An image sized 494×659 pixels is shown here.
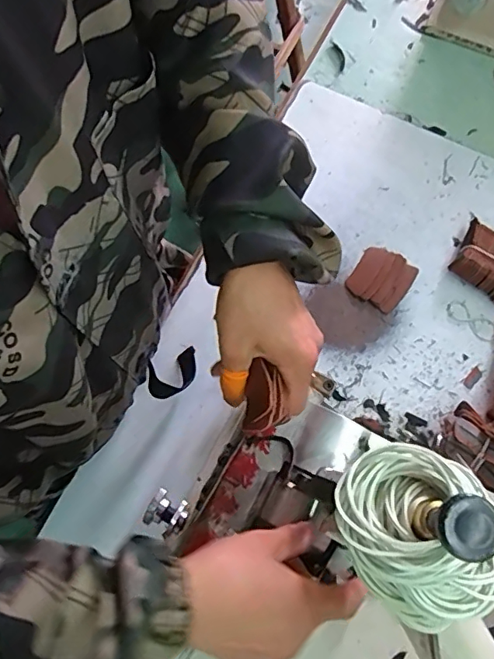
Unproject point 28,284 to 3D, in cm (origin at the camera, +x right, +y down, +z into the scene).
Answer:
(-12.3, -2.5, 28.8)

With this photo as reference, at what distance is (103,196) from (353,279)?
14.33 inches

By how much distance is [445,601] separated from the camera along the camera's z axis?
21.3 cm

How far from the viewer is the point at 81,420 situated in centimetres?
37.3

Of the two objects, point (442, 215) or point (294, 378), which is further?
point (442, 215)

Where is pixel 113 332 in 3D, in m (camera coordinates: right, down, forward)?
(-0.101, 0.003, 0.391)

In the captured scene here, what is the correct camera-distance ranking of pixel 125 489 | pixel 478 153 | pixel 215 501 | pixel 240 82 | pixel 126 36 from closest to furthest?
pixel 126 36 < pixel 240 82 < pixel 215 501 < pixel 125 489 < pixel 478 153

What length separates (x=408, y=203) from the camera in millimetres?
655

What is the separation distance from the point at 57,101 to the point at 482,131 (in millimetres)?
621

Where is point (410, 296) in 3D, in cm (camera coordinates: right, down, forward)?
(19.6, -4.0, 61.6)

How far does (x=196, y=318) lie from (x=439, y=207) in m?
0.34

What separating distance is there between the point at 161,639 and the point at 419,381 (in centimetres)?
40.2

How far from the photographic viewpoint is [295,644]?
31.5 cm

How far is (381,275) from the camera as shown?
0.61 metres

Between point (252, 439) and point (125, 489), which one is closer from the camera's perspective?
point (252, 439)

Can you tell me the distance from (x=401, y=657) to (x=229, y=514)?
0.512 ft

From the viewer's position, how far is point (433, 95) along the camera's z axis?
71.6 centimetres

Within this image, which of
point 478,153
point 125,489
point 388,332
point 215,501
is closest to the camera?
point 215,501

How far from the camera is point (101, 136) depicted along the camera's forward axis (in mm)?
301

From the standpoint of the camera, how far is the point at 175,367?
568 millimetres

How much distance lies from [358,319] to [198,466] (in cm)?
24.7

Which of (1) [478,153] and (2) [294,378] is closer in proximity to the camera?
(2) [294,378]

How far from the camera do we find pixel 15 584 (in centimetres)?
29.2
